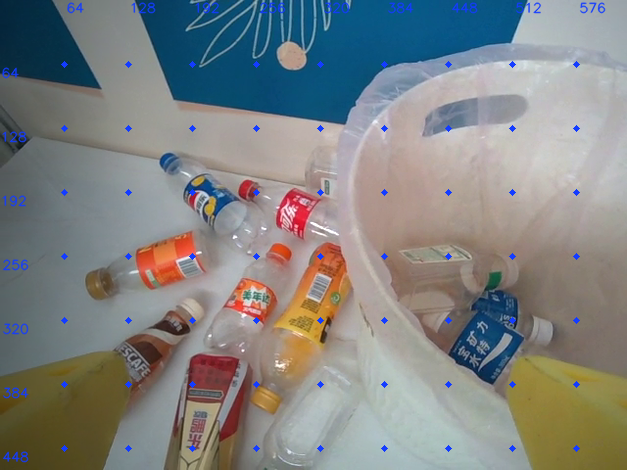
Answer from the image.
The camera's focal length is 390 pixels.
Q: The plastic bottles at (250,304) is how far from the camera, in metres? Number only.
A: 0.442
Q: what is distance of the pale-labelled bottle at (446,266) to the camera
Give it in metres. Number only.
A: 0.374
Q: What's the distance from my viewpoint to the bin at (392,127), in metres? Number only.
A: 0.260
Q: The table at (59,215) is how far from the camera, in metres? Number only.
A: 0.606
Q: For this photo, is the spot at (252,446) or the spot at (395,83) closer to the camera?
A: spot at (395,83)
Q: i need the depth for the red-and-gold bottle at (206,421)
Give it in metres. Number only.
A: 0.365
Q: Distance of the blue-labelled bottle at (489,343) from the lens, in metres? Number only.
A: 0.355
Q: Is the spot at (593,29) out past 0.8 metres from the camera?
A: no
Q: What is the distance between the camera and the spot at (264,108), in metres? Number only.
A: 0.522
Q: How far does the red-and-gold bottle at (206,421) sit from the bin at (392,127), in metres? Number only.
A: 0.313
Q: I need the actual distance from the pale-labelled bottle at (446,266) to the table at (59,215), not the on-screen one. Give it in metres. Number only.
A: 0.584
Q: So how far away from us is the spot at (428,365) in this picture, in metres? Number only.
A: 0.165
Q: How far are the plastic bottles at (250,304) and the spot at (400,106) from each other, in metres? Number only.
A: 0.279
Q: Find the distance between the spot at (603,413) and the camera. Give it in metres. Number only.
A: 0.064
